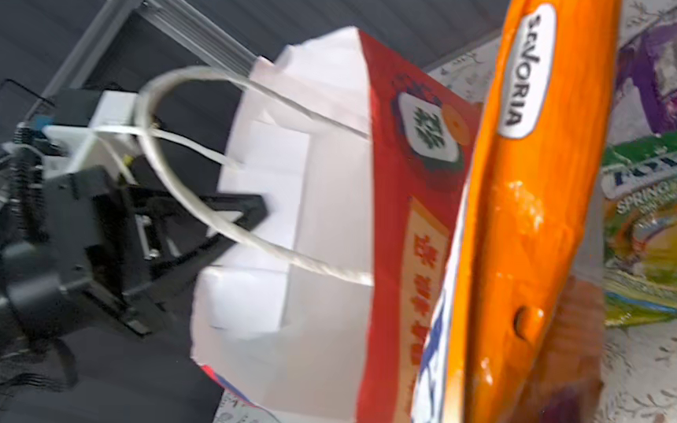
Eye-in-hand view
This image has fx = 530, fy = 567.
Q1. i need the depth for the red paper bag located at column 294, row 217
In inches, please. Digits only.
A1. 14.0

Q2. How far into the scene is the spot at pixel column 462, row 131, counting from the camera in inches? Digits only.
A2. 13.0

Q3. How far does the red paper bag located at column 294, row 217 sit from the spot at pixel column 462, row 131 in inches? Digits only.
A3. 4.7

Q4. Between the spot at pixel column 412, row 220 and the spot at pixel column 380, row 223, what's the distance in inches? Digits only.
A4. 0.8

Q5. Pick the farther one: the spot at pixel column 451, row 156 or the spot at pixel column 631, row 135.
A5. spot at pixel column 631, row 135

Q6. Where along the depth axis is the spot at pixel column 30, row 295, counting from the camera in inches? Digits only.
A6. 12.5

